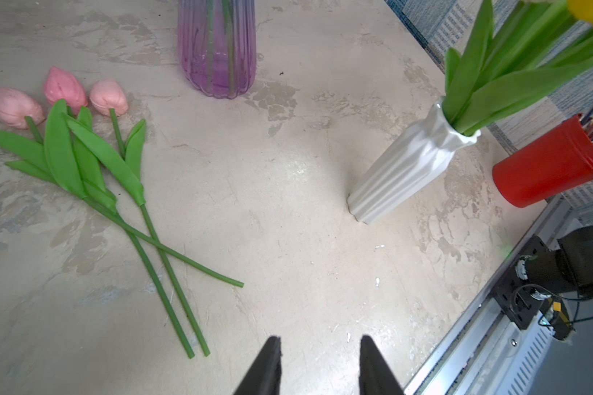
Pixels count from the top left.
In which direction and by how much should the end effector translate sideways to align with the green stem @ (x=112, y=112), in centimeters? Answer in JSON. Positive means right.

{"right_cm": -24.9}

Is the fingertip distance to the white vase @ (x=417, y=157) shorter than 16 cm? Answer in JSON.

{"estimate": false}

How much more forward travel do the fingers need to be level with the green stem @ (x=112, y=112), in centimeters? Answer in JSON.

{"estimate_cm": 24.5}

